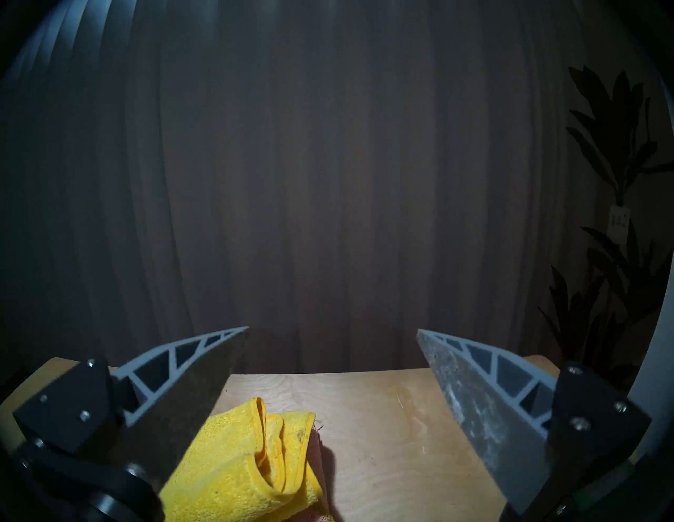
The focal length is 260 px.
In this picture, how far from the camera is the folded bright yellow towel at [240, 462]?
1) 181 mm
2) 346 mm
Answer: 1
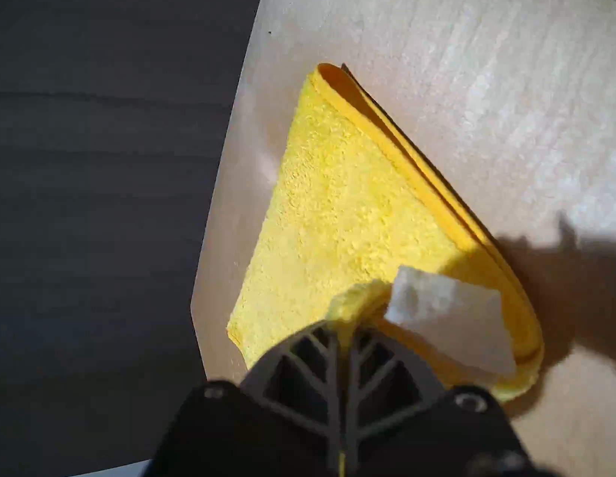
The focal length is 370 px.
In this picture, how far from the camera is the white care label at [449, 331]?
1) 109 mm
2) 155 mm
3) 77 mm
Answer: 1
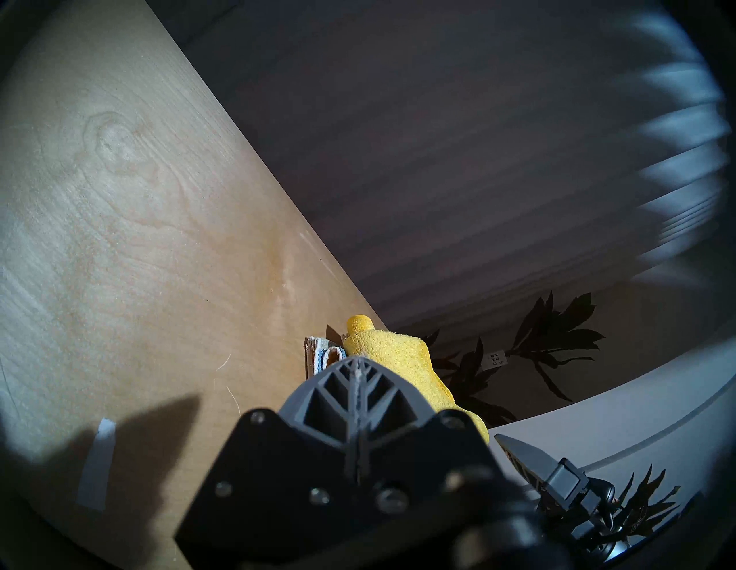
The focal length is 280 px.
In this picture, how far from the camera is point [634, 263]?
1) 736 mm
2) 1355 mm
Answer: 2
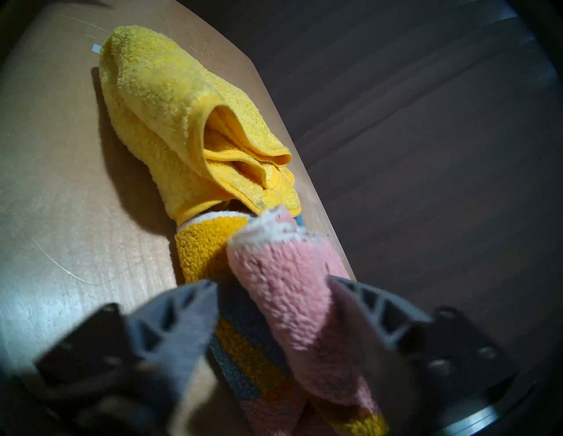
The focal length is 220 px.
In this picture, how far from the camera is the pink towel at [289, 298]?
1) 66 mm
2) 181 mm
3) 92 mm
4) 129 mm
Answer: 3
